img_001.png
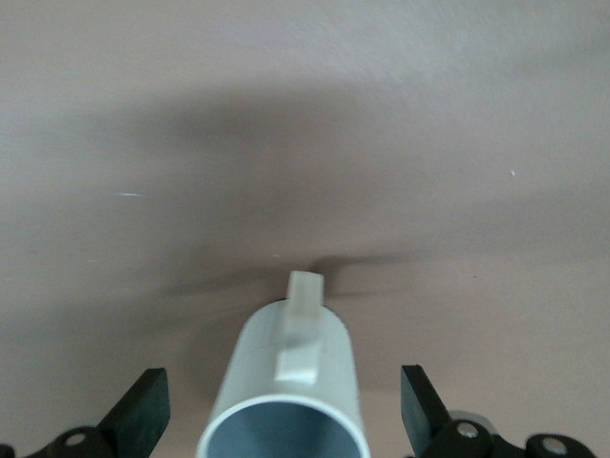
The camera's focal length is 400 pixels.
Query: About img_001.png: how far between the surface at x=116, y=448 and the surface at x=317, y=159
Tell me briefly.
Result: Around 176 mm, point to point.
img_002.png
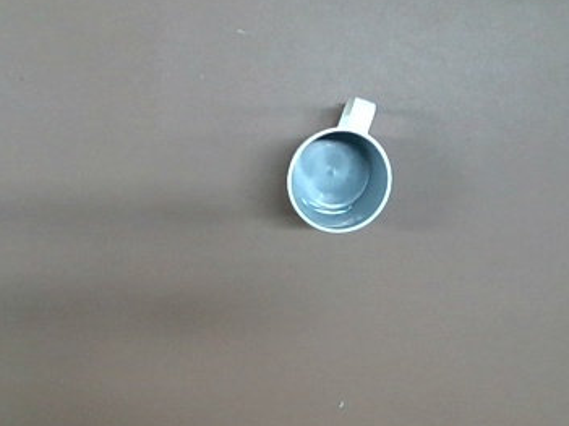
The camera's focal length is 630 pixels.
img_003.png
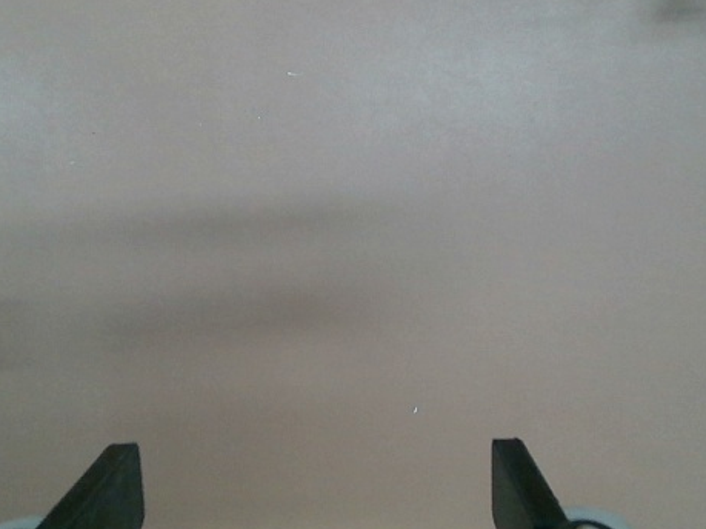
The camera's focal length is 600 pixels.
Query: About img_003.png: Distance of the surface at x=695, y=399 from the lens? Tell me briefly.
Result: Maybe 634 mm.
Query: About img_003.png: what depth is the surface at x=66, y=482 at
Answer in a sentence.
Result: The surface at x=66, y=482 sits about 689 mm away.
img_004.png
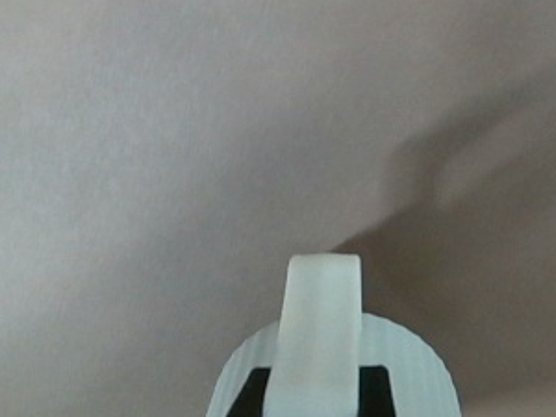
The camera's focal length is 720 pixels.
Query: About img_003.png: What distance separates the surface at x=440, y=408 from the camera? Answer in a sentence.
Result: Its depth is about 649 mm.
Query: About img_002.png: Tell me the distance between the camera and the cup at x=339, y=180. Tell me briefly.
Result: Roughly 583 mm from the viewpoint.
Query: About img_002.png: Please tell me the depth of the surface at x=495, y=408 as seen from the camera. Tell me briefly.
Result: Looks like 627 mm.
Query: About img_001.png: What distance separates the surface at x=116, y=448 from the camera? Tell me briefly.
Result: 112 mm.
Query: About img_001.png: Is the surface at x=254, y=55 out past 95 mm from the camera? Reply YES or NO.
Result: YES.
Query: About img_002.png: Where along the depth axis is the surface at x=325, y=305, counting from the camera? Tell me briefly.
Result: 615 mm or so.
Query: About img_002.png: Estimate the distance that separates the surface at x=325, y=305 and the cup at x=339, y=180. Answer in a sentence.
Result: My estimate is 125 mm.
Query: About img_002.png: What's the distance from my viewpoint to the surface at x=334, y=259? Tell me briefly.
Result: Approximately 608 mm.
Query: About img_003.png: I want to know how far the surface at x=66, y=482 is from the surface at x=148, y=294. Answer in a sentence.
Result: I'd say 247 mm.
